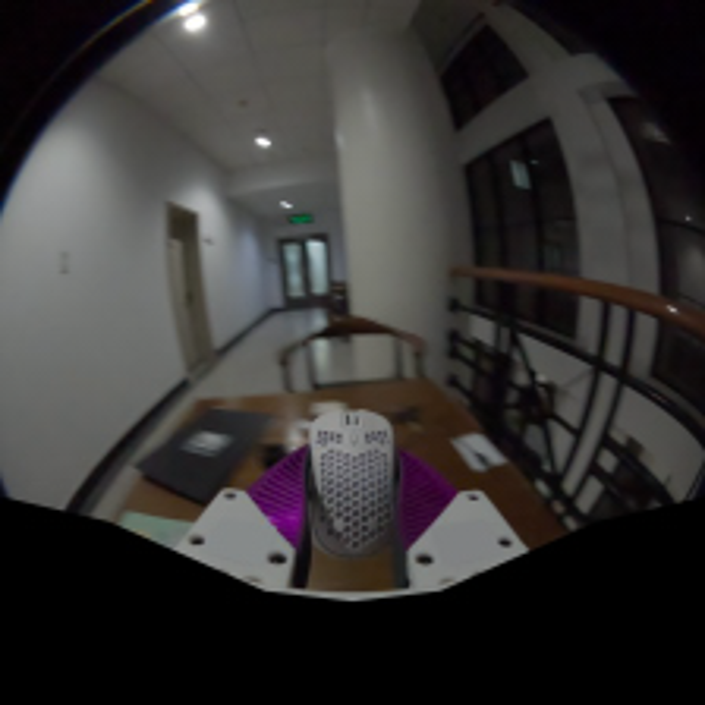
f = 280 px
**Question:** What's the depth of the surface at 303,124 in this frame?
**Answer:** 2.51 m.

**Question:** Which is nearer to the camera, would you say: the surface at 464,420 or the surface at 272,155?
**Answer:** The surface at 464,420.

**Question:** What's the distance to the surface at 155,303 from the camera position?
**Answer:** 2.15 m.

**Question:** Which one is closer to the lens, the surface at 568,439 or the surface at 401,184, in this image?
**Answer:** The surface at 401,184.

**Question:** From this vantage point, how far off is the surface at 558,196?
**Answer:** 2.68 m.

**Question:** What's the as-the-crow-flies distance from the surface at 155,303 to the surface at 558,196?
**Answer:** 5.36 m.

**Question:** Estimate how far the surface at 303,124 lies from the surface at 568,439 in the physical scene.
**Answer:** 4.36 m.

